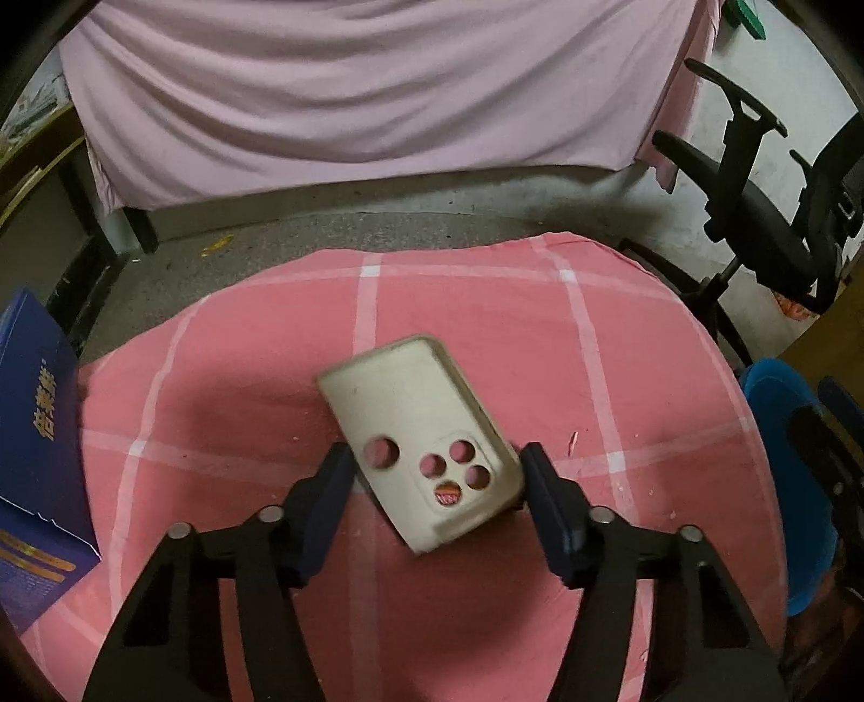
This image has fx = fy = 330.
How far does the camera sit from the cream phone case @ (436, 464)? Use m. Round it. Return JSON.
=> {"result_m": 0.11}
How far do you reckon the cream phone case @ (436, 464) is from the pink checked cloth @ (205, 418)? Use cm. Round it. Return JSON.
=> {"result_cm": 10}
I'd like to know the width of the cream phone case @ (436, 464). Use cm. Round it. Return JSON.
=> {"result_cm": 5}
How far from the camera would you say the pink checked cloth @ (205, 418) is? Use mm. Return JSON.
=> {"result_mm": 112}
